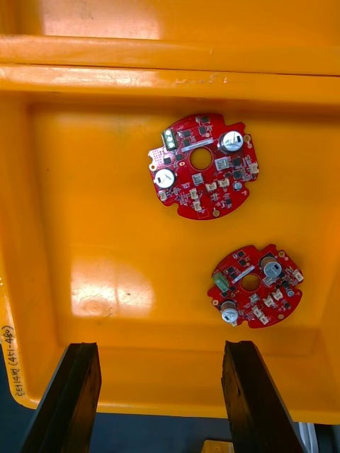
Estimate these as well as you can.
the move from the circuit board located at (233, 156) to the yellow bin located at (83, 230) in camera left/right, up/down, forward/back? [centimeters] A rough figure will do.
left: 14, then down: 6, then forward: 4
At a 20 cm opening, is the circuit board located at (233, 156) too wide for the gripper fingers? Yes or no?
No.
